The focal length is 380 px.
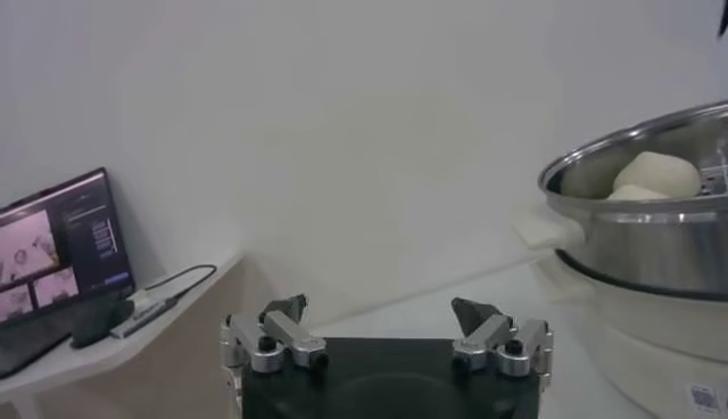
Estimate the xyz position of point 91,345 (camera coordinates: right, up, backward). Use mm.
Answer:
(-349, -171, -472)

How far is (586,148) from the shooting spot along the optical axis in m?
0.440

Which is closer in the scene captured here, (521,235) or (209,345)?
(521,235)

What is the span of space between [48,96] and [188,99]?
0.918ft

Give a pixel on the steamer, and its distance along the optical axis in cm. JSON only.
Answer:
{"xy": [647, 229], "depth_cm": 26.1}

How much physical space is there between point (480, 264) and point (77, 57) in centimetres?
83.5

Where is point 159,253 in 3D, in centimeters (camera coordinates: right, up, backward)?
(-41.6, -8.5, -75.1)

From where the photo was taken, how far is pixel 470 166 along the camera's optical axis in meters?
0.661

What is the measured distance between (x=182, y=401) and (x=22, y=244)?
463mm

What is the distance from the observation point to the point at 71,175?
73.2cm

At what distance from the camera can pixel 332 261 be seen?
72.3 cm

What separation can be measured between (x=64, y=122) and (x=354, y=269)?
2.045 feet

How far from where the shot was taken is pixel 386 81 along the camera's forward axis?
64.1cm

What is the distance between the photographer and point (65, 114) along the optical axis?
0.705m

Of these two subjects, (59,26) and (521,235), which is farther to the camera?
(59,26)

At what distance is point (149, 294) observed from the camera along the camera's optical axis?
60.3 cm

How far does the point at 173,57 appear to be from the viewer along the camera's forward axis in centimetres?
66.3

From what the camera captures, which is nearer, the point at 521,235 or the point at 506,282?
the point at 521,235
